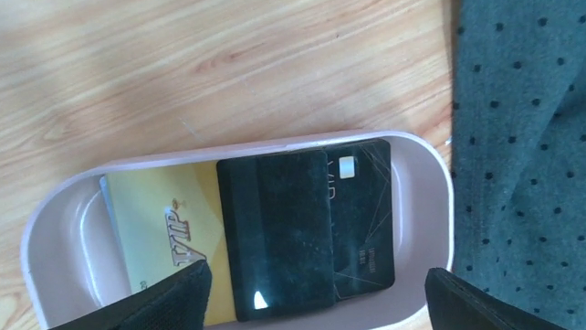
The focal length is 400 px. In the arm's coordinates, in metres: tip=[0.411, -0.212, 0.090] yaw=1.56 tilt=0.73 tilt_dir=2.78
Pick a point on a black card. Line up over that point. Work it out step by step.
Black card: at (274, 189)
Spot straight below the gripper: (286, 234)
Offset right in the image: about -0.006 m
Offset up in the image: about 0.023 m
Image right, in the arm's axes = (cos(yaw), sin(yaw)) = (cos(1.56), sin(1.56)) = (0.011, 1.000)
Image up, in the arm's axes = (-sin(yaw), cos(yaw)) = (-1.000, 0.011)
Move = offset right * image right + offset up * image up = -0.006 * (0.011, 1.000) + 0.023 * (-1.000, 0.011) = (-0.023, -0.006) m
New position = tip + move = (0.411, -0.212) + (-0.023, -0.006) = (0.388, -0.218) m
Distance to move = sqrt((-0.023)^2 + (-0.006)^2) = 0.024 m
Already lined up (within 0.02 m)? 0.024 >= 0.02, so no
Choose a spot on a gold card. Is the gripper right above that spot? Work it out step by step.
Gold card: at (163, 203)
Spot straight below the gripper: (286, 234)
Offset right in the image: about -0.058 m
Offset up in the image: about 0.017 m
Image right, in the arm's axes = (cos(yaw), sin(yaw)) = (cos(1.56), sin(1.56)) = (0.011, 1.000)
Image up, in the arm's axes = (-sin(yaw), cos(yaw)) = (-1.000, 0.011)
Move = offset right * image right + offset up * image up = -0.058 * (0.011, 1.000) + 0.017 * (-1.000, 0.011) = (-0.018, -0.058) m
New position = tip + move = (0.411, -0.212) + (-0.018, -0.058) = (0.393, -0.270) m
Distance to move = sqrt((-0.018)^2 + (-0.058)^2) = 0.061 m
Lined up (within 0.02 m)? 0.061 >= 0.02, so no
